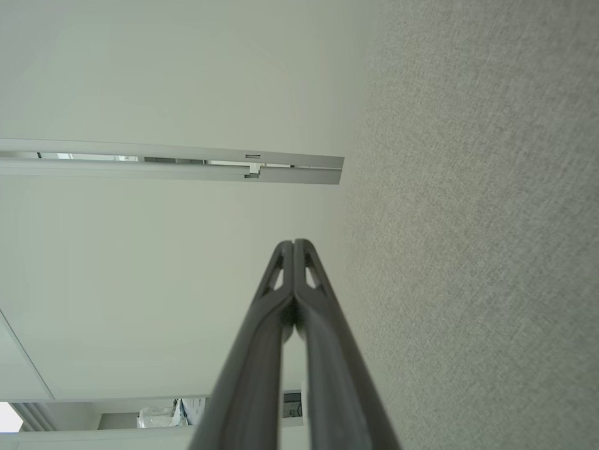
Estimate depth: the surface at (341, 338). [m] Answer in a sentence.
The surface at (341, 338) appears at a camera distance of 0.066 meters.
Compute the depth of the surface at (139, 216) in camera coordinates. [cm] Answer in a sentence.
From the lens, the surface at (139, 216) is about 78.5 centimeters away.
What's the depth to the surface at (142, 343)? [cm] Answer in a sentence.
The camera sees the surface at (142, 343) at a depth of 104.7 centimeters.
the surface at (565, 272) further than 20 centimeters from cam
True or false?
false
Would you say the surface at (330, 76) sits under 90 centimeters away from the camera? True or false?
true
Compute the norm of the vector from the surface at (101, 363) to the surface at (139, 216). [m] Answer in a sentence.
The direct distance between the surface at (101, 363) and the surface at (139, 216) works out to 0.678 meters.
